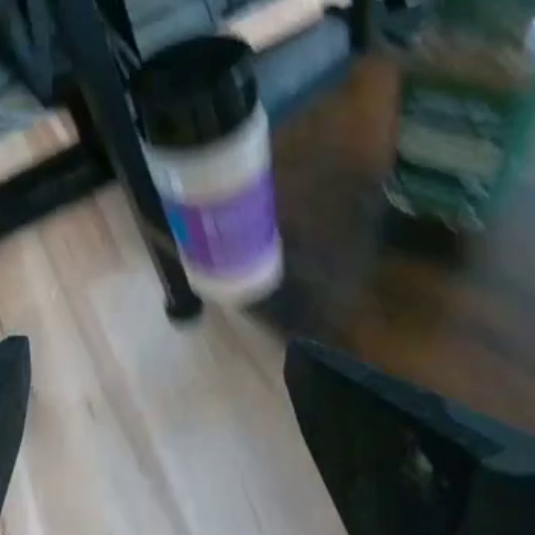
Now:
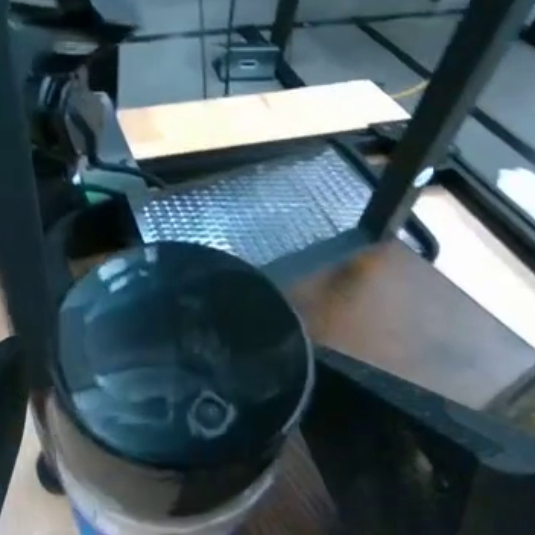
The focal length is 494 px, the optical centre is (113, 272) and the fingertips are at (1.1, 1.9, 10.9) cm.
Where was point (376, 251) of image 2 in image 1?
[369, 61]
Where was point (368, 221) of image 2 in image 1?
[355, 44]
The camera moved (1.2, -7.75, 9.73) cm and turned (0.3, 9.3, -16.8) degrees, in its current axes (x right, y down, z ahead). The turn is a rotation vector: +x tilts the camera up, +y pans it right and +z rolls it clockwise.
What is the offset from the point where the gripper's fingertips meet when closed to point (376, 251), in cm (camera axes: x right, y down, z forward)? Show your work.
Same point in image 1: (369, 61)
Lens distortion: small
Without the rotation = (369, 61) rotated by (-0.3, -9.3, 16.8) degrees = (320, 145)
Parallax in y = 145 - 251 = -106 px
Pixels from centre = 145 - 272 = -127 px
Depth = (focal length * move down - pixels from centre * move ahead) / parallax = (494 * (-7.75) - (-127) * 9.73) / (-106) = (-3828.5 - (-1235.71)) / (-106) = -2592.79 / (-106) = 24.5 cm
Right of the camera = (x - centre x) * depth / focal length = (376 - 113) * 24.5 / 494 = 13.0 cm
Down from the camera = (y - centre y) * depth / focal length = (251 - 272) * 24.5 / 494 = -1.0 cm
Offset = (right, down, depth) - fingertips = (13.0, -1.0, 24.5) - (1.1, 1.9, 10.9) = (11.9, -2.9, 13.6) cm
Is that point where the fingertips would close? no
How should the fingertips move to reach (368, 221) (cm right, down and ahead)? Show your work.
Same point in image 1: (355, 44)
Lens distortion: small
Without the rotation = (355, 44) rotated by (-0.3, -9.3, 16.8) degrees = (312, 126)
Parallax in y = 126 - 221 = -95 px
Pixels from centre = 126 - 272 = -146 px
Depth = (focal length * move down - pixels from centre * move ahead) / parallax = (494 * (-7.75) - (-146) * 9.73) / (-95) = (-3828.5 - (-1420.58)) / (-95) = -2407.92 / (-95) = 25.3 cm
Right of the camera = (x - centre x) * depth / focal length = (368 - 113) * 25.3 / 494 = 13.1 cm
Down from the camera = (y - centre y) * depth / focal length = (221 - 272) * 25.3 / 494 = -2.6 cm
Offset = (right, down, depth) - fingertips = (13.1, -2.6, 25.3) - (1.1, 1.9, 10.9) = (12.0, -4.5, 14.4) cm
Is that point where the fingertips would close? no
